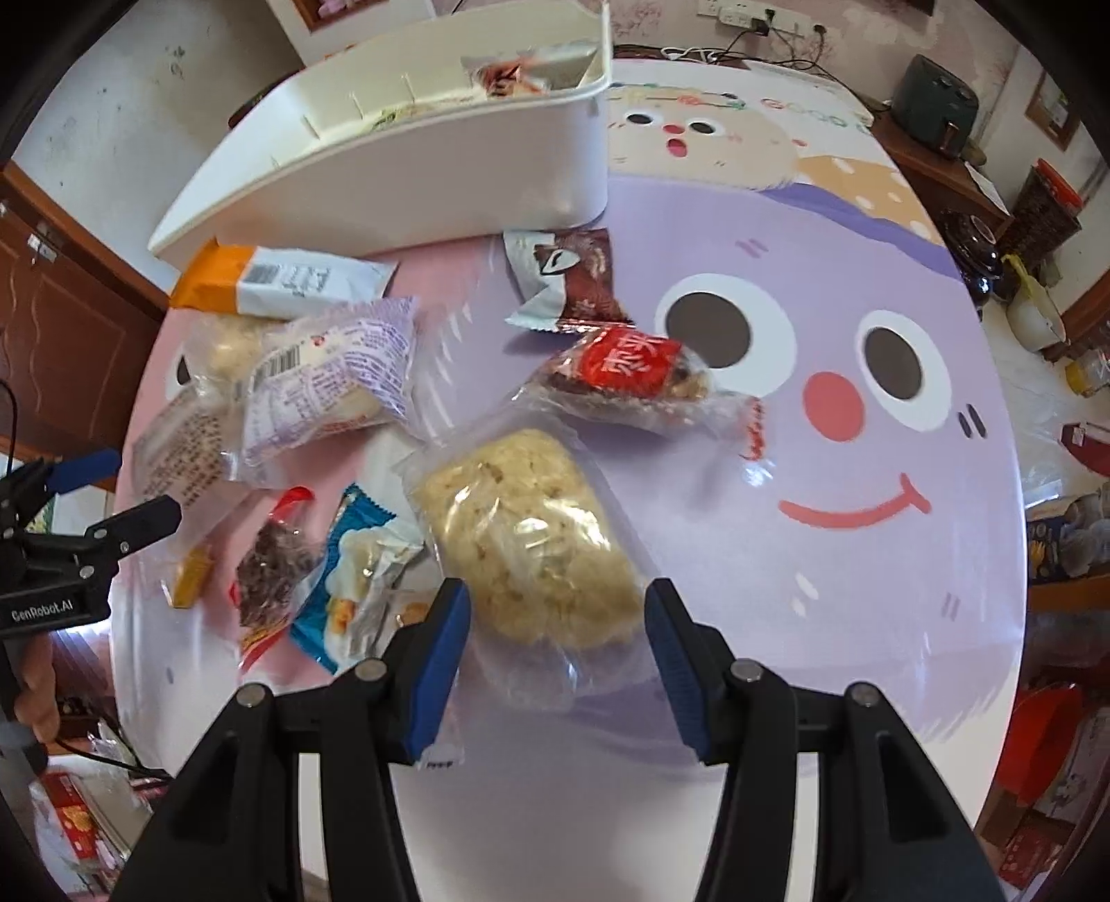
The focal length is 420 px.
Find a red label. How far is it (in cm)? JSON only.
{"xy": [630, 361], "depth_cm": 12.7}
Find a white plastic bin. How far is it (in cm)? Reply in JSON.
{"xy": [302, 173], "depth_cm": 13.2}
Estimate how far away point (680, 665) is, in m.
0.08
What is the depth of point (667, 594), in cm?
10.4
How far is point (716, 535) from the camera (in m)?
0.15
